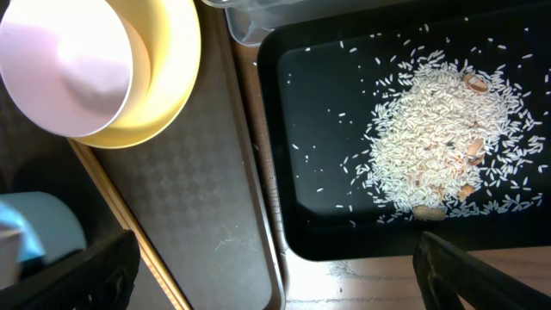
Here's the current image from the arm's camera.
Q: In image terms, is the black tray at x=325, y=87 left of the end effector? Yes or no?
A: no
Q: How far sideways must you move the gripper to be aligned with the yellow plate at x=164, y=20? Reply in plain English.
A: The off-center distance of the yellow plate at x=164, y=20 from the gripper centerline is 9.9 centimeters left.
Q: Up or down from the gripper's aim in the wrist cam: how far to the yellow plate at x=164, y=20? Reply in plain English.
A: In the gripper frame, the vertical correction needed to align with the yellow plate at x=164, y=20 is 7.7 centimeters up.
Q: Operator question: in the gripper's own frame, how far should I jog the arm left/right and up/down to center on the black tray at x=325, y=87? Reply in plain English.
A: In the gripper's own frame, pointing the fingers straight at the black tray at x=325, y=87 calls for a shift of 4.5 centimeters right and 2.2 centimeters up.
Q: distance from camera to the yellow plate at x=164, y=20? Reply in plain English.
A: The yellow plate at x=164, y=20 appears at a camera distance of 24.9 centimeters.
